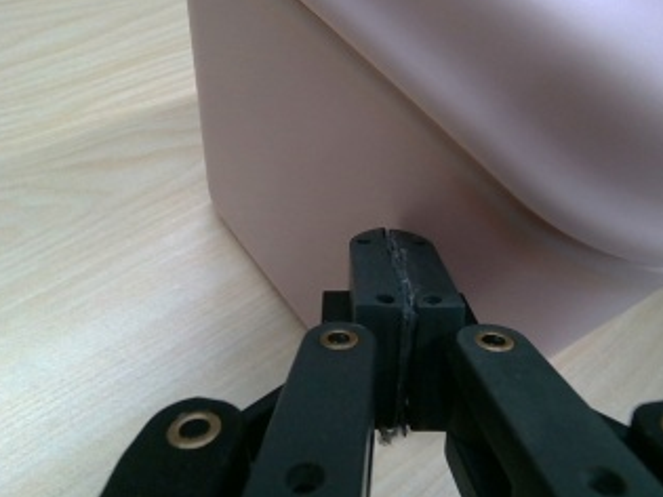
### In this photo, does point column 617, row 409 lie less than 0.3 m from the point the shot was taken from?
yep

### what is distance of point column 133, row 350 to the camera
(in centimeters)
17.6 cm

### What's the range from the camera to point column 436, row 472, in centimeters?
16.7 cm

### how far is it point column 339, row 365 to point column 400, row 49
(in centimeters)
5.1 cm

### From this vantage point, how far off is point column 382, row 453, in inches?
6.6 in

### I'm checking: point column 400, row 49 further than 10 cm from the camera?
nope

